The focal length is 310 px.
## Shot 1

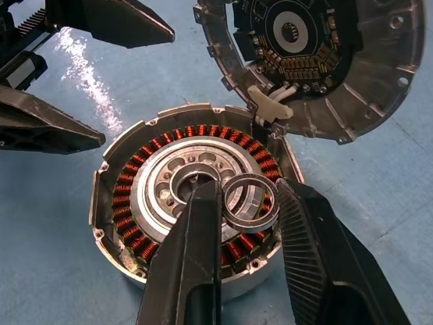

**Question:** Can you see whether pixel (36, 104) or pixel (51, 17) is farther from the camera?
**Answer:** Pixel (51, 17)

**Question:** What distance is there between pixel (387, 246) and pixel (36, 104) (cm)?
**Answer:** 16.1 centimeters

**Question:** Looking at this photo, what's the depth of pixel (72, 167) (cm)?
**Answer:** 19.1 centimeters

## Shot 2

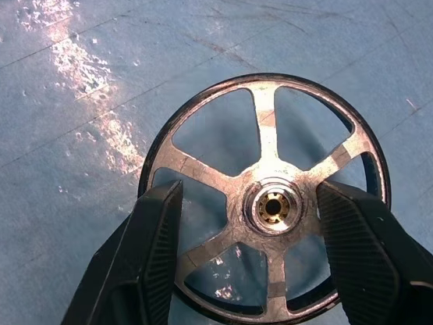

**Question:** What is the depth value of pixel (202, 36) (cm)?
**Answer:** 14.3 centimeters

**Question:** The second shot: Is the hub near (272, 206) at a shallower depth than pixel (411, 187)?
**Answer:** Yes

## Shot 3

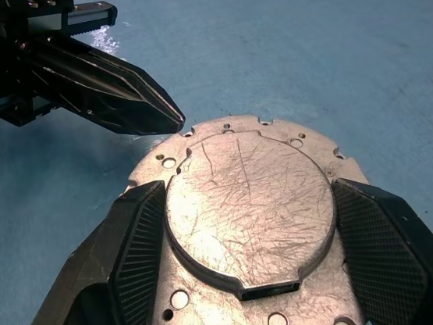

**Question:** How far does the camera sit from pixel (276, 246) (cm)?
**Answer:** 8.8 centimeters

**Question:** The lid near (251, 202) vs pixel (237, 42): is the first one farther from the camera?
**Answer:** No

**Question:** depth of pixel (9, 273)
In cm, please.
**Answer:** 13.4 centimeters

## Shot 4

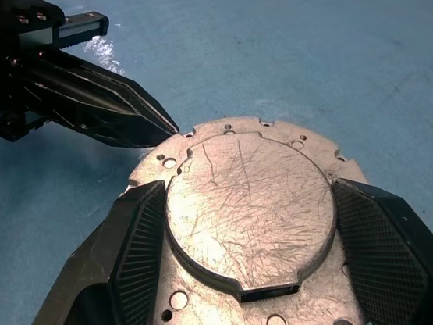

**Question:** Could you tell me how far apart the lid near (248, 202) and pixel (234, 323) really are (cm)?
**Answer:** 3.4 centimeters

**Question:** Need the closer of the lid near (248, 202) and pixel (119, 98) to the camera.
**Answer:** The lid near (248, 202)

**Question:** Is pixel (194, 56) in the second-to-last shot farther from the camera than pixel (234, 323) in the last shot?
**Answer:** Yes

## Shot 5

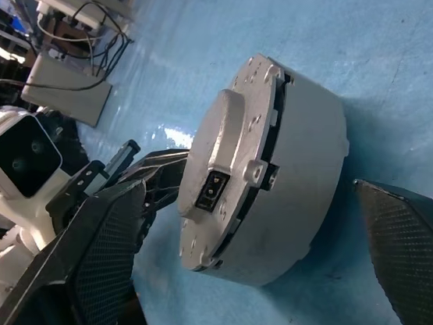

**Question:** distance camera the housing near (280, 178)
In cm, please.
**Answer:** 9.4 centimeters

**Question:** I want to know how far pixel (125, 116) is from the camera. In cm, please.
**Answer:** 50.1 centimeters

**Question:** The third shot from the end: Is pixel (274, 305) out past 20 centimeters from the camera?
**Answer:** No

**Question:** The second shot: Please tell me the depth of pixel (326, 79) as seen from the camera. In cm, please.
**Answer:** 15.1 centimeters

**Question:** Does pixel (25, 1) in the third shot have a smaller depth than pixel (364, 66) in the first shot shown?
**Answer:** No

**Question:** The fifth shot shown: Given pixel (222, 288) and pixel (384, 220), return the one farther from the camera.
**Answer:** Pixel (222, 288)

